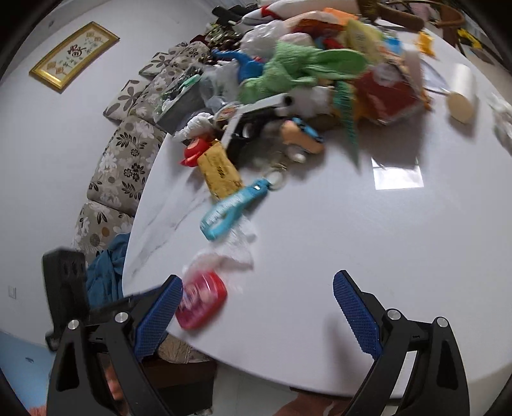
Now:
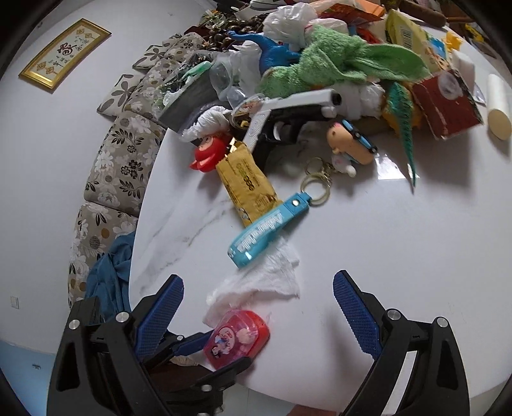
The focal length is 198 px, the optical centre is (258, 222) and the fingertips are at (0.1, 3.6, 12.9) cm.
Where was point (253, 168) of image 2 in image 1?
[225, 160]
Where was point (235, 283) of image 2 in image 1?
[204, 254]
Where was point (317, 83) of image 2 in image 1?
[277, 89]
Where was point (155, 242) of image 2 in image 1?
[149, 229]
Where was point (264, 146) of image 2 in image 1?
[237, 144]
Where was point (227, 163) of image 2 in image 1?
[205, 156]
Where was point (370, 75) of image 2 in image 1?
[320, 78]
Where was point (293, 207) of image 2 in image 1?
[254, 190]
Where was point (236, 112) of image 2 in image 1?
[218, 117]
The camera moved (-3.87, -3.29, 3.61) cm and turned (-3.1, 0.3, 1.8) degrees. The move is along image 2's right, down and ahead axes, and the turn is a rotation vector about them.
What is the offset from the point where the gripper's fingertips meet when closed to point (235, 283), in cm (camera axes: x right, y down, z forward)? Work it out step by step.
In image 1: (204, 254)
Lens distortion: small
With the camera's turn undone = (204, 254) rotated by (3.1, -0.3, -1.8) degrees = (204, 245)
Parallax in y = 245 - 283 = -38 px
Pixels from centre = 245 - 222 = 23 px
Depth = (focal length × move down - pixels from centre × move ahead) / parallax = (198 × (-3.29) - 23 × 3.61) / (-38) = (-651.42 - 83.03) / (-38) = -734.45 / (-38) = 19.3 cm
Right of the camera ≈ -2.3 cm
Down from the camera ≈ 6.2 cm
From the fingertips = (right, down, depth) - fingertips = (-2.3, 6.2, 19.3) - (0.1, 3.6, 12.9) = (-2.4, 2.6, 6.4) cm
Would closing now pinch that exact spot? no
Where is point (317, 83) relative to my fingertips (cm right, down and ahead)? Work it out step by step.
In image 1: (277, 89)
Lens distortion: too large to triangulate
Estimated depth ≈ 14.0 cm
Right of the camera ≈ 5.4 cm
Down from the camera ≈ -12.6 cm
From the fingertips = (right, down, depth) - fingertips = (5.4, -12.6, 14.0) - (0.1, 3.6, 12.9) = (5.3, -16.2, 1.1) cm
Would closing now pinch that exact spot? no
